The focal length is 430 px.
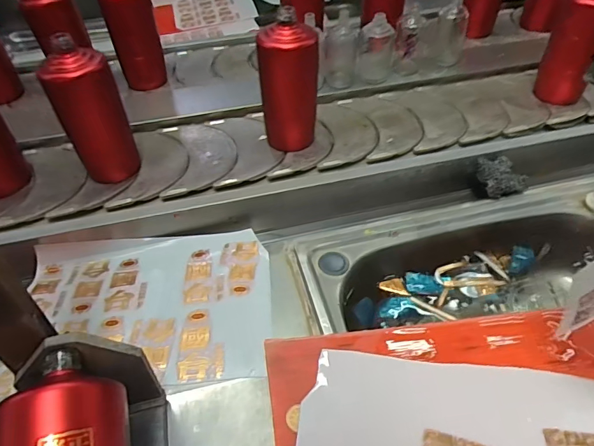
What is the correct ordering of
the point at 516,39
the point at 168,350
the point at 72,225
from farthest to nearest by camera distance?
the point at 516,39
the point at 72,225
the point at 168,350

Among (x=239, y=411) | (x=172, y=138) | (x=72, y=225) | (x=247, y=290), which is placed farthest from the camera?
(x=172, y=138)

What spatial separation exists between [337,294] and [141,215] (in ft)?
0.930

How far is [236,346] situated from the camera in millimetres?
465

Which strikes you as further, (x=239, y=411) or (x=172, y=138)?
(x=172, y=138)

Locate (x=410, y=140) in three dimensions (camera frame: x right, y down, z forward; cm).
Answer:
(17.6, -12.8, 67.2)

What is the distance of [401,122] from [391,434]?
490 millimetres

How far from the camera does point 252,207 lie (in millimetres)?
613

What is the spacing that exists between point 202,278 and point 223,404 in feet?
0.535

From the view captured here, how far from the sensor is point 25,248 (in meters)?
0.557

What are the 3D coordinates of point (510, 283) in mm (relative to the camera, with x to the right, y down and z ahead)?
(274, 78, 554)

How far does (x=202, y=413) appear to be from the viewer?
411mm

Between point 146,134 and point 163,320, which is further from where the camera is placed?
point 146,134

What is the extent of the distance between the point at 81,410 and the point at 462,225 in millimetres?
478

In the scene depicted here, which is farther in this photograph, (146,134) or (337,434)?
(146,134)

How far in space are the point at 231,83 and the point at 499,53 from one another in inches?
21.14

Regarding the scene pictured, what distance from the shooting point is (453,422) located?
1.285 ft

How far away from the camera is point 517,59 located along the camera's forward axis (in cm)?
85.1

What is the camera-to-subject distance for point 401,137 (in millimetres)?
679

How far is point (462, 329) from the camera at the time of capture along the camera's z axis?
1.563 feet

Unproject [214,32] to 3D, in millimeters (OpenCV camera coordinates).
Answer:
(-192, -443, 1004)

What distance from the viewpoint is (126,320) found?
48.9 centimetres

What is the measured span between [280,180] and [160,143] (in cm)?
21.4
